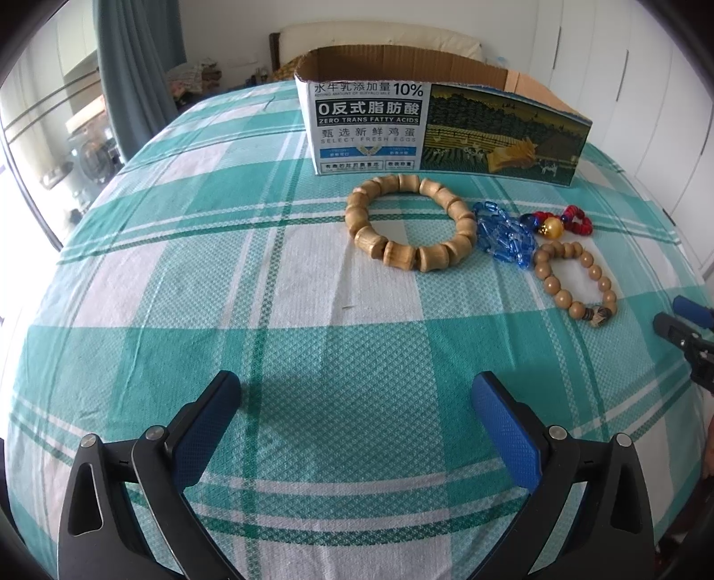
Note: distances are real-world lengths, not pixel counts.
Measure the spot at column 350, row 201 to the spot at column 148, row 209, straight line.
194mm
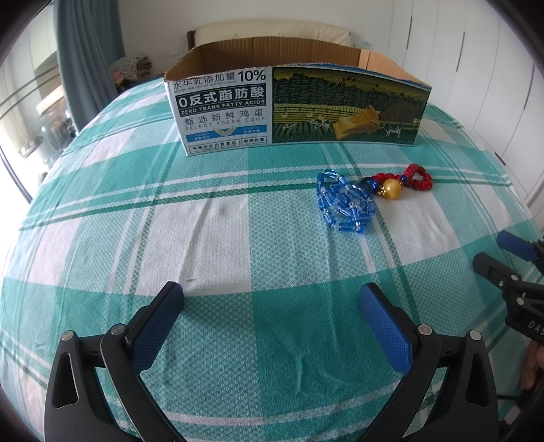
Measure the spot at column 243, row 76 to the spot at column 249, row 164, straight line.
78mm
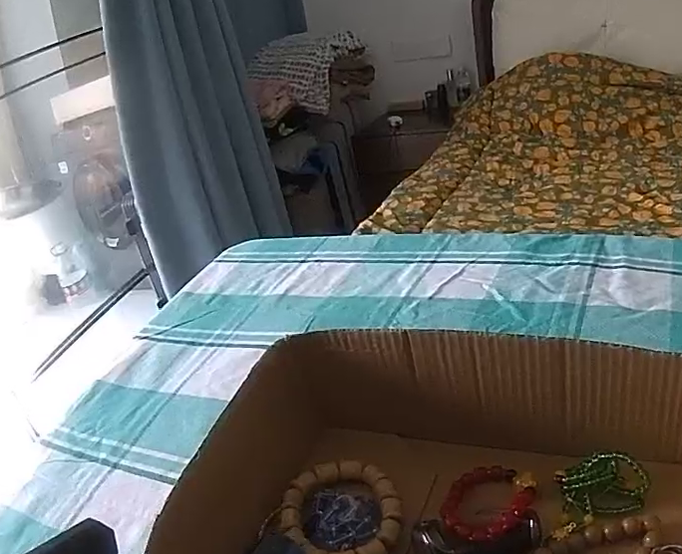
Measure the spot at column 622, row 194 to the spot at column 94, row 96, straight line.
2183mm
